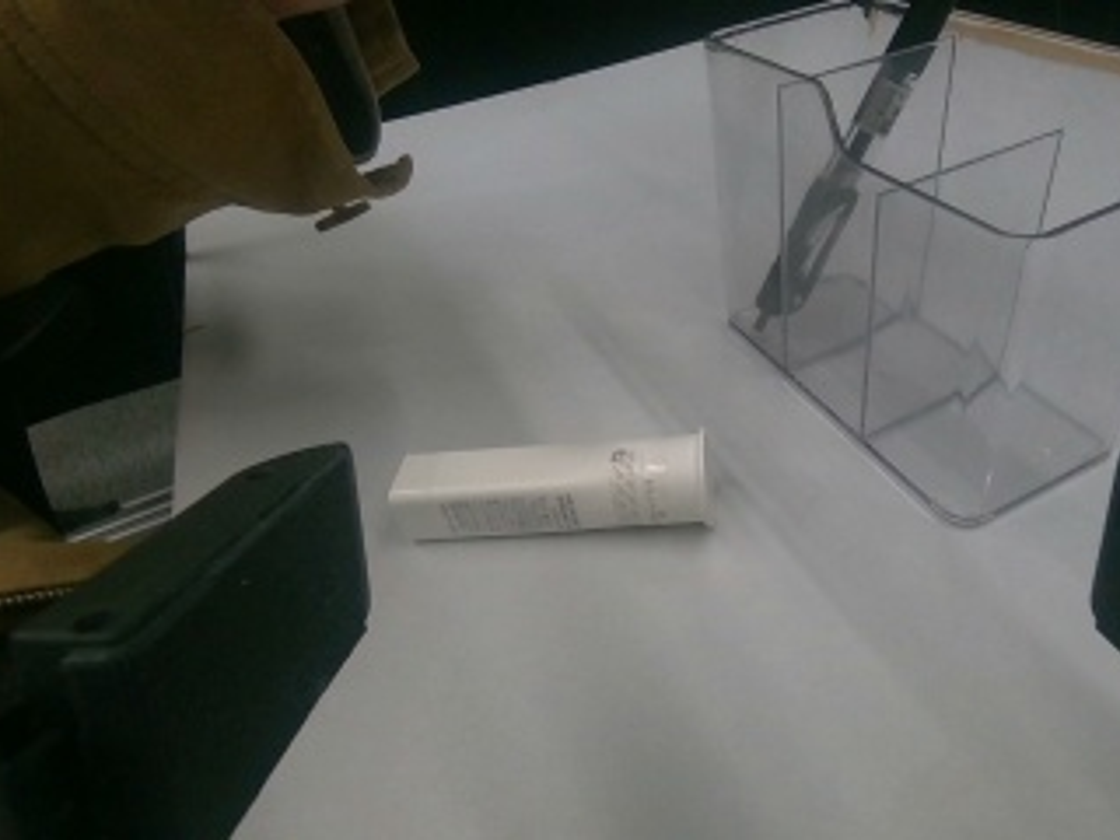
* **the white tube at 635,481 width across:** 2 cm
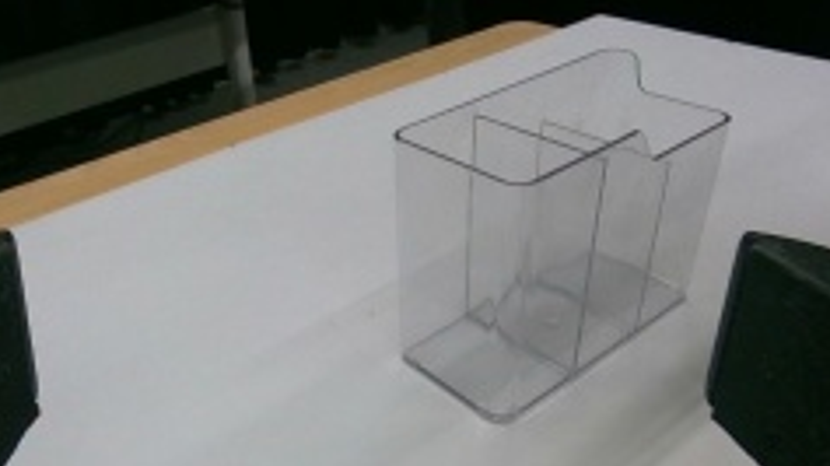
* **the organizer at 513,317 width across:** 14 cm
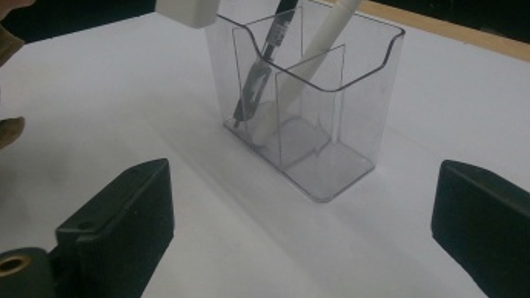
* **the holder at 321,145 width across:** 13 cm
